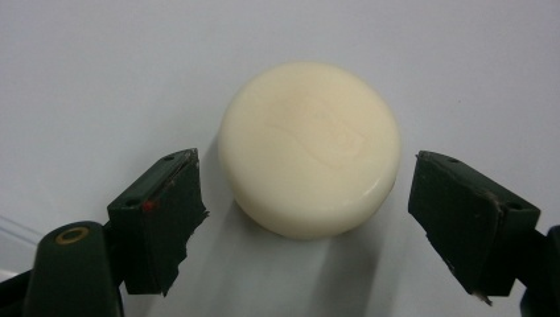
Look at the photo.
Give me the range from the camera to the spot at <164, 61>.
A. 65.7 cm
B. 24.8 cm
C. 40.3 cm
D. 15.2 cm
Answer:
D. 15.2 cm
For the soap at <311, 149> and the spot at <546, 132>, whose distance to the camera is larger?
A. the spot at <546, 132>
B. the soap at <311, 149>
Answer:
A. the spot at <546, 132>
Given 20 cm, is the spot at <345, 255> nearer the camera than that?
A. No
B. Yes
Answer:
B. Yes
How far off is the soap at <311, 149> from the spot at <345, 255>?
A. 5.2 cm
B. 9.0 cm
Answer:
A. 5.2 cm
